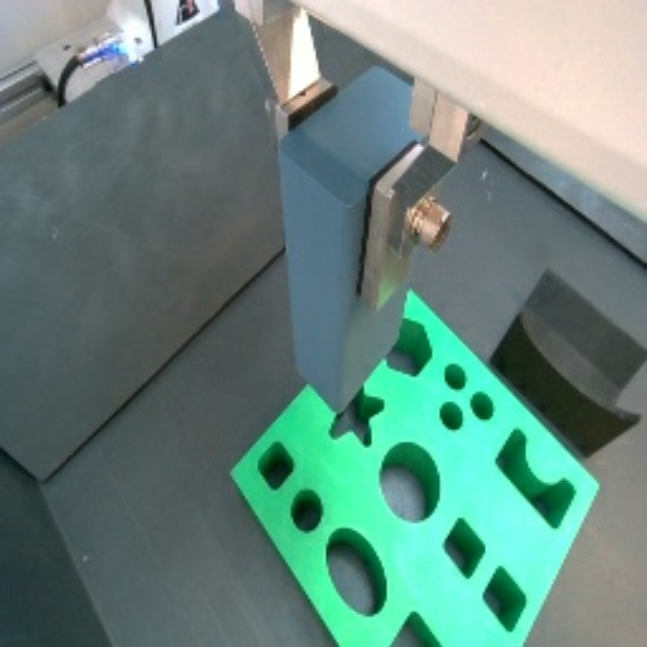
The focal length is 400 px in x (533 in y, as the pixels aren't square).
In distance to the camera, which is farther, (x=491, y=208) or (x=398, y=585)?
(x=491, y=208)

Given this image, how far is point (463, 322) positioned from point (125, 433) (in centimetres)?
38.8

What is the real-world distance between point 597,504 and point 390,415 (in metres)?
0.220

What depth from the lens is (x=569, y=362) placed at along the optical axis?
1.330 feet

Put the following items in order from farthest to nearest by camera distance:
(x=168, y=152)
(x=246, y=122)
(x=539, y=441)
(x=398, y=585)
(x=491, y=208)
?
1. (x=491, y=208)
2. (x=246, y=122)
3. (x=168, y=152)
4. (x=539, y=441)
5. (x=398, y=585)

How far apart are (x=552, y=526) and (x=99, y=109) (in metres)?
0.497

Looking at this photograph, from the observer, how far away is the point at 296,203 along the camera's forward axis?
5.05 inches

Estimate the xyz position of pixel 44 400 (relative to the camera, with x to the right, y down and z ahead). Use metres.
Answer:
(-0.257, 0.053, 0.371)

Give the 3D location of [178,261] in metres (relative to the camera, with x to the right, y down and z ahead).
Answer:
(-0.150, -0.053, 0.430)

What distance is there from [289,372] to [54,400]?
0.758 ft

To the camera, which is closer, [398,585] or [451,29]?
[451,29]

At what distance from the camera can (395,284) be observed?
0.452 ft

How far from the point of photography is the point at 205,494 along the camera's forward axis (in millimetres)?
386

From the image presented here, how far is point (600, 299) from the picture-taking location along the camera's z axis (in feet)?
1.584

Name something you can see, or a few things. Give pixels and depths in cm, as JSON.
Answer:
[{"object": "green board", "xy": [274, 471], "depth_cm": 39.0}, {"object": "star cutout", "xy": [357, 418], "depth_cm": 41.6}]

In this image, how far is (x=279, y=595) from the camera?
13.85 inches

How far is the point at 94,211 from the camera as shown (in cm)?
37.4

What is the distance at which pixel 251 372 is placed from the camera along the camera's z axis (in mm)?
439
